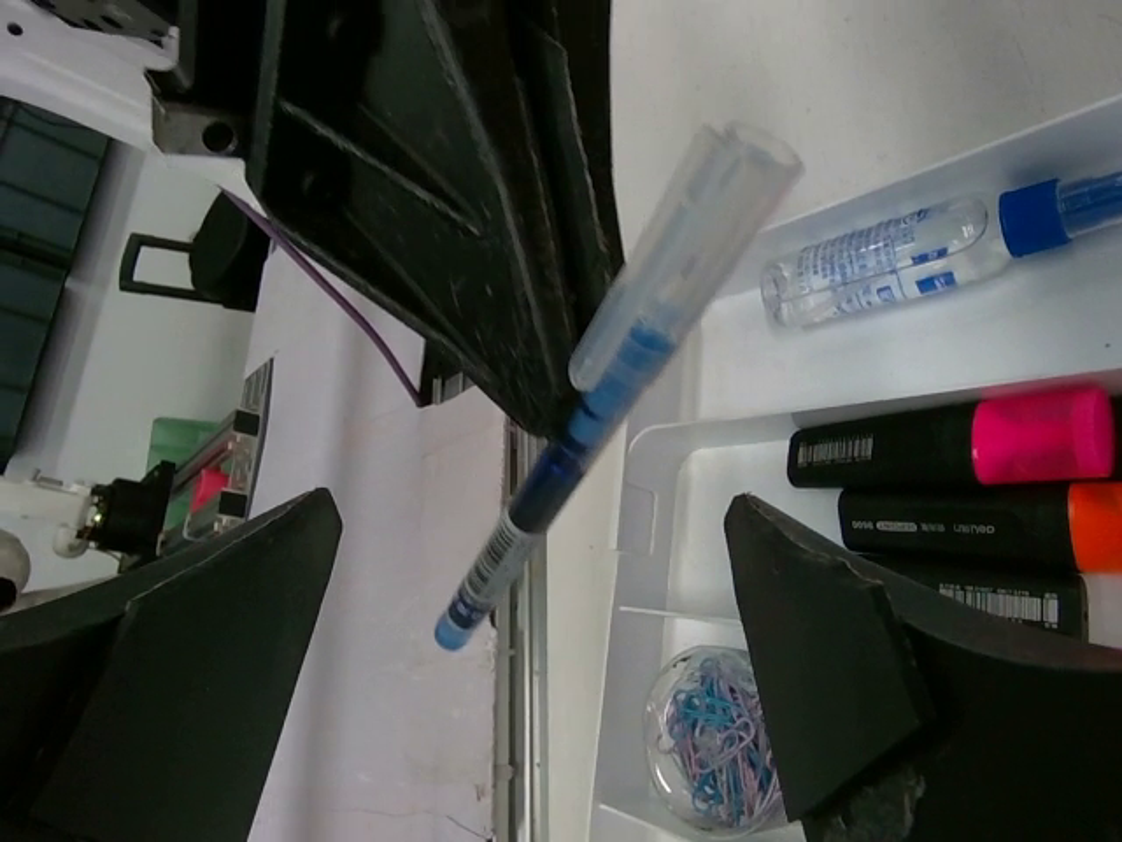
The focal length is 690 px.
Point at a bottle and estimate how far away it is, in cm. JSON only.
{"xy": [952, 244], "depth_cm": 24.0}
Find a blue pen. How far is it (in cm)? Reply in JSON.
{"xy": [733, 174], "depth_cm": 8.5}
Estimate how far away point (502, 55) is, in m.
0.109
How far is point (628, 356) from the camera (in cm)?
10.4
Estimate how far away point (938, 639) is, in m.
0.072
